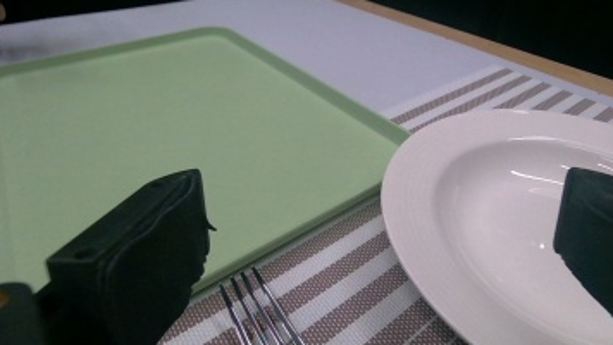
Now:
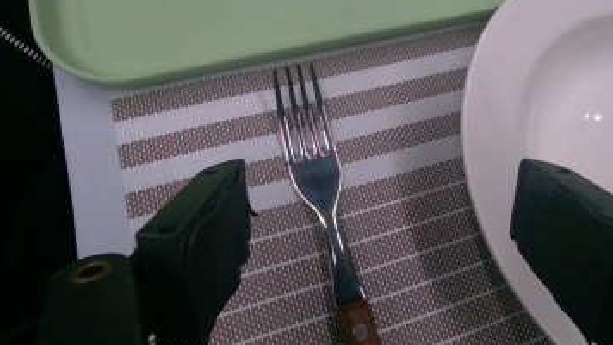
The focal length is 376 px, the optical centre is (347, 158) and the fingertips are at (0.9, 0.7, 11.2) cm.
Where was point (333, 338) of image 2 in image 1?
out of view
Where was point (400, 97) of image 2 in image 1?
[343, 271]
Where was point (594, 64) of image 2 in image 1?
[474, 184]
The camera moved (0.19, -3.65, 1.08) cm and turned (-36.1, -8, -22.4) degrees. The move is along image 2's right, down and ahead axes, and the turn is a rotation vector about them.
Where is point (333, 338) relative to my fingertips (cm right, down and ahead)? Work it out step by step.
In image 1: out of view, so can't triangulate
Depth by eye ≈ 15.7 cm
Right of the camera = (x − centre x) × depth / focal length = (333 − 347) × 15.7 / 376 = -0.6 cm
Down from the camera = (y − centre y) × depth / focal length = (338 − 158) × 15.7 / 376 = 7.5 cm
Offset = (right, down, depth) − fingertips = (-0.6, 7.5, 15.7) − (0.9, 0.7, 11.2) = (-1.5, 6.8, 4.5) cm
Between the fingers? no
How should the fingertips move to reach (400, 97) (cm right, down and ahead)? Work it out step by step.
In image 1: (343, 271)
Lens distortion: small
Corrected for the turn = (343, 271) rotated by (36.1, 8, 22.4) degrees = (401, 32)
Disparity in y = 32 − 97 = -65 px
Pixels from centre = 32 − 158 = -126 px
Depth = (focal length × move down − pixels from centre × move ahead) / disparity = (376 × (-3.65) − (-126) × 1.08) / (-65) = (-1372.4 − (-136.08)) / (-65) = -1236.32 / (-65) = 19.0 cm
Right of the camera = (x − centre x) × depth / focal length = (400 − 347) × 19.0 / 376 = 2.7 cm
Down from the camera = (y − centre y) × depth / focal length = (97 − 158) × 19.0 / 376 = -3.1 cm
Offset = (right, down, depth) − fingertips = (2.7, -3.1, 19.0) − (0.9, 0.7, 11.2) = (1.8, -3.8, 7.8) cm
Between the fingers? no
